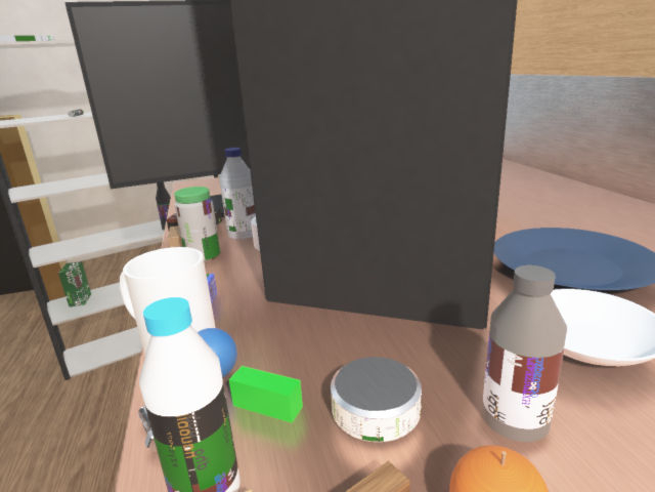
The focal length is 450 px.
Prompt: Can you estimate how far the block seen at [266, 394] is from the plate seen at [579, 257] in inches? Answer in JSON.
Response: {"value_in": 21.9}

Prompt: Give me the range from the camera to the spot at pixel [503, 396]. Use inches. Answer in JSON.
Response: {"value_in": 15.2}

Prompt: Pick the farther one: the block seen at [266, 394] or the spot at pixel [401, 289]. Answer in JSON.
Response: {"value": "spot at pixel [401, 289]"}

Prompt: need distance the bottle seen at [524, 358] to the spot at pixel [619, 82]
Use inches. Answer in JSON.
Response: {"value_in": 35.4}

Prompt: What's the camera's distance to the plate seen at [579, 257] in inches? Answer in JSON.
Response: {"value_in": 28.2}

